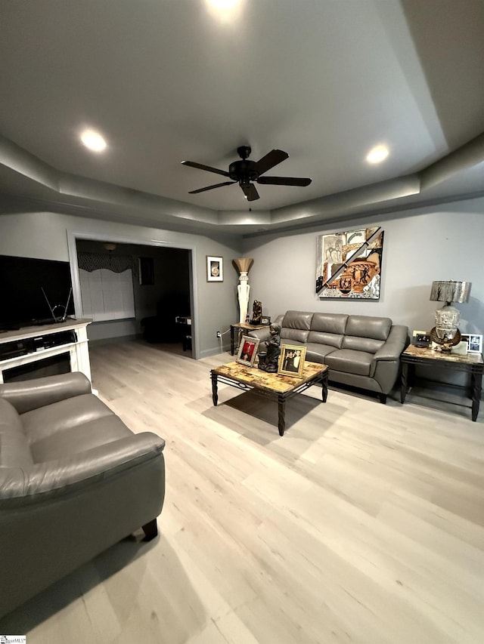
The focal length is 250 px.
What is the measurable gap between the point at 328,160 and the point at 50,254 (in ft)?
11.0

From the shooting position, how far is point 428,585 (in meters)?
1.16

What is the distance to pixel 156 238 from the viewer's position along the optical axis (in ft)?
13.3

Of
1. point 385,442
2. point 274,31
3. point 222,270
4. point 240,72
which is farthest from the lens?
point 222,270

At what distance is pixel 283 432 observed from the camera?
2.30 metres

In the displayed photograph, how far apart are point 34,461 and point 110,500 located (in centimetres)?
56

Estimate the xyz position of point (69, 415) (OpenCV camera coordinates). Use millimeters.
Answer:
(-1185, 643, 1703)

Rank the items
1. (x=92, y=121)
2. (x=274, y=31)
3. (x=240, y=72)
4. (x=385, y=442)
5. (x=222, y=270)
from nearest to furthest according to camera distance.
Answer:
1. (x=274, y=31)
2. (x=240, y=72)
3. (x=92, y=121)
4. (x=385, y=442)
5. (x=222, y=270)

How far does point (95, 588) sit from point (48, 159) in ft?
10.9

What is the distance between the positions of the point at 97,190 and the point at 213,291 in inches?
98.3

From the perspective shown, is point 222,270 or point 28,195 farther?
point 222,270

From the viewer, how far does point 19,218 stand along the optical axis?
2762 mm

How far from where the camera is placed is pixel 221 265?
505 cm

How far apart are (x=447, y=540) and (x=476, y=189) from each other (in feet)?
11.1

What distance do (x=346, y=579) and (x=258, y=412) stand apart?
1.56 metres

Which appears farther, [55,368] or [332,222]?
[332,222]

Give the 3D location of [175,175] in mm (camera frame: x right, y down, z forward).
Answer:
(-747, -1657, 2805)

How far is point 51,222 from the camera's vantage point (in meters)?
3.02

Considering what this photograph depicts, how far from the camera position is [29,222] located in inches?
111

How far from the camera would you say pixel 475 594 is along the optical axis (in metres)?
1.13

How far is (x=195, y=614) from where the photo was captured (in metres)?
1.07

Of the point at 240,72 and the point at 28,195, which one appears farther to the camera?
the point at 28,195

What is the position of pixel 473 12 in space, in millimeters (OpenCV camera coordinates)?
(1051, -1410, 1130)
